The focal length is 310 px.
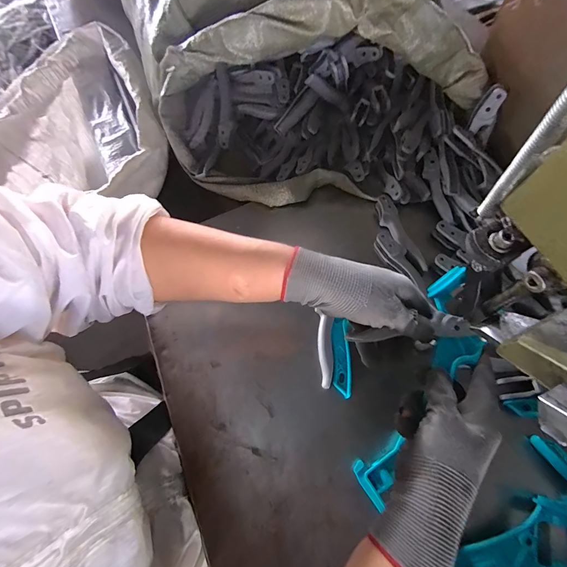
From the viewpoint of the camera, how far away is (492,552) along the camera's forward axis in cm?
28.1

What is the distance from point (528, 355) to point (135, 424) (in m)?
0.358

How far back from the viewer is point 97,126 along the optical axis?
0.572 m

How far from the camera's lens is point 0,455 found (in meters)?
0.158

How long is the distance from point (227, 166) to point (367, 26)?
269 mm

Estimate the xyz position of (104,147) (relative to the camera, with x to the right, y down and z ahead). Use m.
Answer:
(-0.304, -0.231, 0.555)

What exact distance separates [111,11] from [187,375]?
828mm

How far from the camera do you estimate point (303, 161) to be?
49.3cm

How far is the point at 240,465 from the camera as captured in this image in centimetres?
34.1

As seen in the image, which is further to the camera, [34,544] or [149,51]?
[149,51]

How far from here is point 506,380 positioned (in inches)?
13.40

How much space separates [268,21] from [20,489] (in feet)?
1.615

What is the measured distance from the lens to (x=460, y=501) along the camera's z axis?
0.211 m

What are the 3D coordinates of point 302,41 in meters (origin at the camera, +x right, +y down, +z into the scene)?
(0.027, -0.321, 0.417)

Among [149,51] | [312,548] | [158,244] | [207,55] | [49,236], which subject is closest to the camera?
[49,236]

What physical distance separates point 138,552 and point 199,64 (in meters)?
0.504

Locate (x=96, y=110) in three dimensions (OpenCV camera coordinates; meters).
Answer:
(-0.330, -0.308, 0.581)

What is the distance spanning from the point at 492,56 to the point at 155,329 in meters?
0.559

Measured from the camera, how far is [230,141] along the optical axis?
51.0 cm

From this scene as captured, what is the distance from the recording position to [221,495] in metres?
0.333

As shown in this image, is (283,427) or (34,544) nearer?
(34,544)

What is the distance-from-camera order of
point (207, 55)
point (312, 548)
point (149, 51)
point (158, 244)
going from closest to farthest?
point (158, 244) < point (312, 548) < point (207, 55) < point (149, 51)

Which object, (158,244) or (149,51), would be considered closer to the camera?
(158,244)
